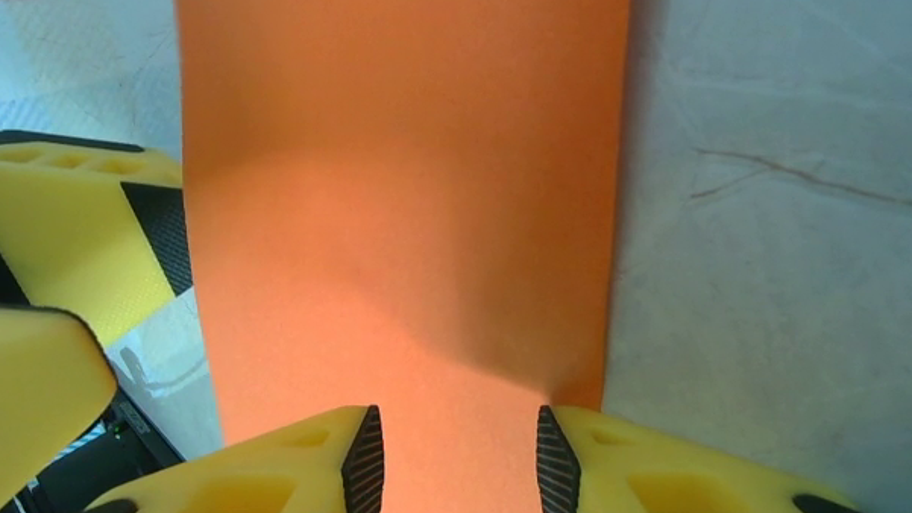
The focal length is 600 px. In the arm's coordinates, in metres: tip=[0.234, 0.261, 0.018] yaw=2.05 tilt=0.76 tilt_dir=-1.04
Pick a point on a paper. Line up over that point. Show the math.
Paper: at (415, 147)
Spot straight below the gripper: (493, 407)
Gap right in the image: about -0.015 m
Gap up in the image: about 0.041 m
Image right, in the arm's axes = (cos(yaw), sin(yaw)) = (cos(2.05), sin(2.05)) = (-0.461, 0.887)
Image up, in the arm's axes = (-sin(yaw), cos(yaw)) = (-0.887, -0.461)
Move = gap right * image right + gap up * image up = -0.015 * (-0.461, 0.887) + 0.041 * (-0.887, -0.461) = (-0.029, -0.032) m
Target = tip + move = (0.234, 0.261) + (-0.029, -0.032) = (0.205, 0.229) m
Distance to move = sqrt((-0.029)^2 + (-0.032)^2) = 0.043 m
Lined up already (within 0.02 m)? 0.043 >= 0.02, so no
